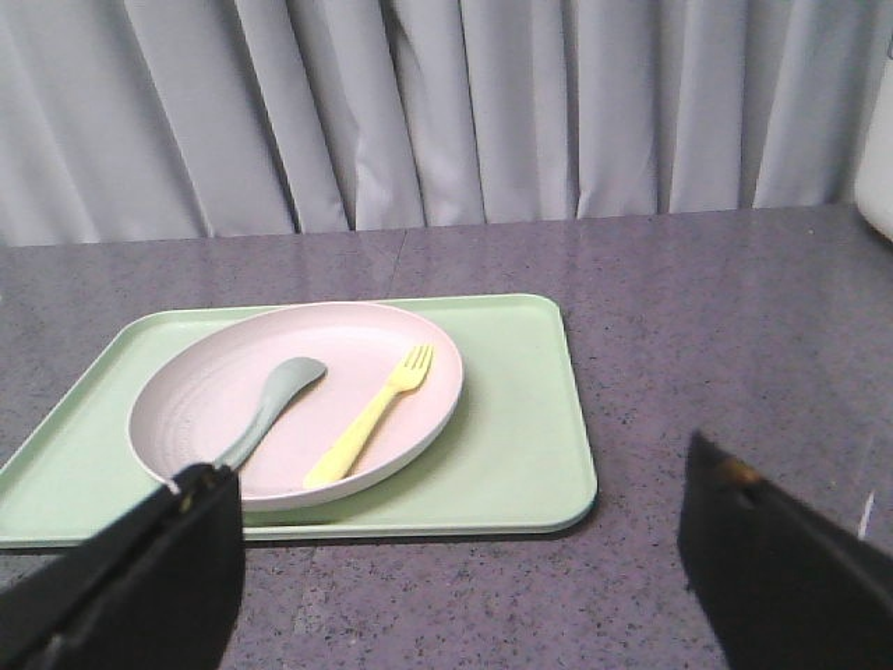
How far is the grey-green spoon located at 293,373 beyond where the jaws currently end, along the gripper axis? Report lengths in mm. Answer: 363 mm
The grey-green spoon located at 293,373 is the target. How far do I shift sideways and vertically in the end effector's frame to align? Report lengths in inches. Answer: 5 in to the left, then 6 in down
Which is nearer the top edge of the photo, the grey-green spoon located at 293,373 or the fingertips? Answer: the grey-green spoon located at 293,373
